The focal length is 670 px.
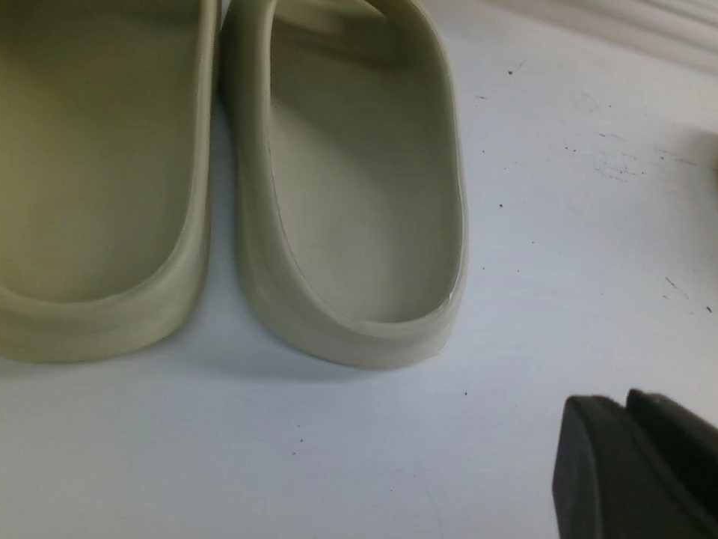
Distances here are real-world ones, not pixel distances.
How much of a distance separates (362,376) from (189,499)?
0.083 meters

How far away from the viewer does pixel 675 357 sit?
344mm

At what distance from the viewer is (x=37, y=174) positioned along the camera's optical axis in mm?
267

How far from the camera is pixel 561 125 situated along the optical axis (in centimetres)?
44.7

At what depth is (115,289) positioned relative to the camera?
248 mm

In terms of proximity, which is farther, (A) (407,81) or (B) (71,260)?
(A) (407,81)

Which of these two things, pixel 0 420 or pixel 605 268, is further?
pixel 605 268

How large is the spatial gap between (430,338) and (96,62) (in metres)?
0.197

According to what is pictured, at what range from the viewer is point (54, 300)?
9.32 inches

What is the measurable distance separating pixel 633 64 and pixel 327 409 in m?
0.415

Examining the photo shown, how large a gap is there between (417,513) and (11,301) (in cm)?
15.2

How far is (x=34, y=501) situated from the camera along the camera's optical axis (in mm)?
202

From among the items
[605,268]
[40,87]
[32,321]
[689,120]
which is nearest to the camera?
[32,321]

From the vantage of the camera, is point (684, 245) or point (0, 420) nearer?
point (0, 420)

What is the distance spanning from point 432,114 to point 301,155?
68 mm

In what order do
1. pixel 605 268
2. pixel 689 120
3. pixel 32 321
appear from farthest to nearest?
pixel 689 120, pixel 605 268, pixel 32 321

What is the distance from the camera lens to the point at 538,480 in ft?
0.867

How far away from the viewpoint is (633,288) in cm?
36.7

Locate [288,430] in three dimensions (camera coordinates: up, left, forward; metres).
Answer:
(-0.059, 0.026, 0.244)

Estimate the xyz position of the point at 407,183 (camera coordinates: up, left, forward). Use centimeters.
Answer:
(4.1, -2.3, 32.2)

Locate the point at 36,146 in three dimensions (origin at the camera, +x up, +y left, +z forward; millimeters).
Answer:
(50, 131, 275)

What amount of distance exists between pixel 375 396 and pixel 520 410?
0.065 meters

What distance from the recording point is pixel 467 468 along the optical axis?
25.8cm
